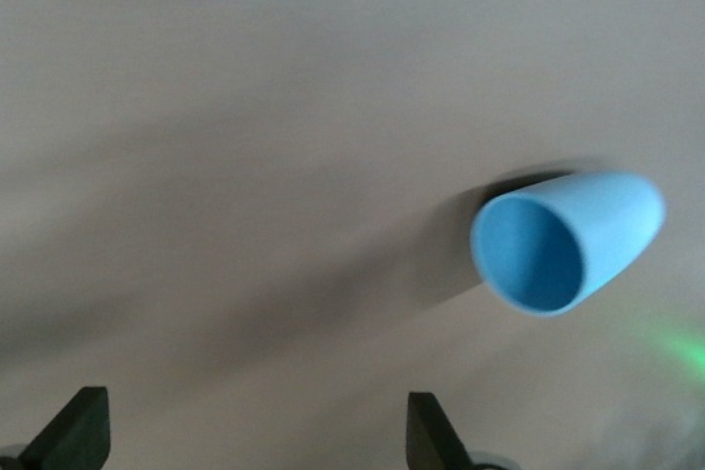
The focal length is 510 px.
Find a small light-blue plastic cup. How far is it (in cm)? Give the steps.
Position in the image: (550, 241)
Endpoints: (479, 271), (663, 210)
Span in pixels = √((663 − 479)² + (271 − 210)²) = 194 px
Physical span ≈ 11.8 cm
Distance = focal length × physical span / span in pixels = 510 × 11.8 / 194 = 31.0 cm
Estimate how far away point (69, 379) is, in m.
0.240
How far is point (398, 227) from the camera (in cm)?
29.7
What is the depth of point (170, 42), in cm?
20.2
